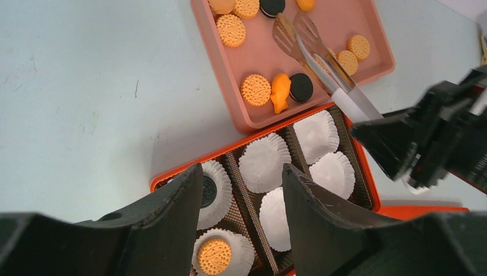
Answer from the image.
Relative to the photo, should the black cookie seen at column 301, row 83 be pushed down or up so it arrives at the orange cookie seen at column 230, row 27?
up
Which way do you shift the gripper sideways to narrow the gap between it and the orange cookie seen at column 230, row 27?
left
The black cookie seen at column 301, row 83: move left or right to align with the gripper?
left
